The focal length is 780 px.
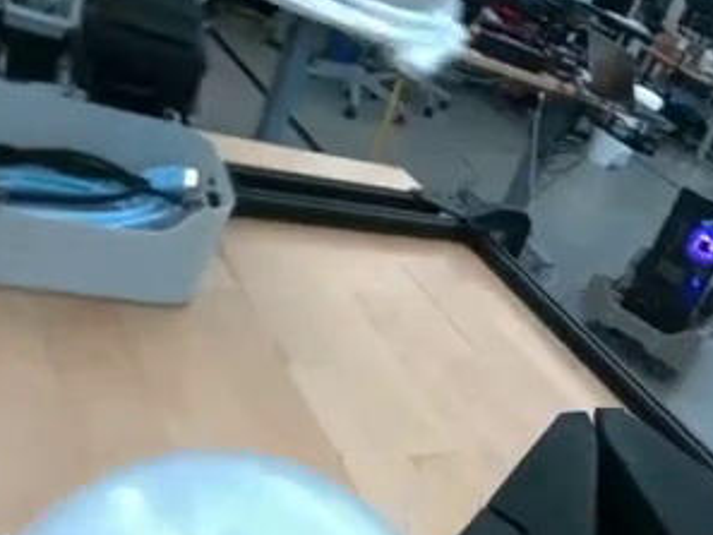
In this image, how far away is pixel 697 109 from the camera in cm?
481.9

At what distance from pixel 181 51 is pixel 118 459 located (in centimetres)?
32.0

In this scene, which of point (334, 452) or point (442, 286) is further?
point (442, 286)

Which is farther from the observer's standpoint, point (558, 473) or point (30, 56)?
point (30, 56)

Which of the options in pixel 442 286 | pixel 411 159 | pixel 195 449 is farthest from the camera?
pixel 411 159

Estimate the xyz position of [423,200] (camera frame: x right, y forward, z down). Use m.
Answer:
(0.078, 0.867, -0.075)

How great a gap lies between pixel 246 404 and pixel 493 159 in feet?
12.98

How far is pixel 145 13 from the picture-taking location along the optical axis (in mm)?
600

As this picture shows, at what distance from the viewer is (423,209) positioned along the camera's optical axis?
2.831 feet

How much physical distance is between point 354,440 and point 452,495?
0.07m

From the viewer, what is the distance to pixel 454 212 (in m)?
0.86

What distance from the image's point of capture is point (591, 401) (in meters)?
0.64

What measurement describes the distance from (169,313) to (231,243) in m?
0.13

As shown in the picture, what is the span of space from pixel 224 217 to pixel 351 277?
177 millimetres

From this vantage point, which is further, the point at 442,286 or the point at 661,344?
the point at 661,344

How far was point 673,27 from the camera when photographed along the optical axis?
4.77 m

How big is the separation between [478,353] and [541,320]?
0.13 metres

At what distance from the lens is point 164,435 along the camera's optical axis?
1.482ft

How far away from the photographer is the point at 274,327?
588mm

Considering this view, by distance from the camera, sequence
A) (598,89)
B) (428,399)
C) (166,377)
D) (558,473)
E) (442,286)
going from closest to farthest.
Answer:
(558,473)
(166,377)
(428,399)
(442,286)
(598,89)

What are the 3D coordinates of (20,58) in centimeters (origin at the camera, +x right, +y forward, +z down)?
(-81.3, 213.2, -51.5)

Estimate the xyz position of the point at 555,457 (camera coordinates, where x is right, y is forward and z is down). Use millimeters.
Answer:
(22, 82, 21)

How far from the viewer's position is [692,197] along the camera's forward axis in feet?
8.25
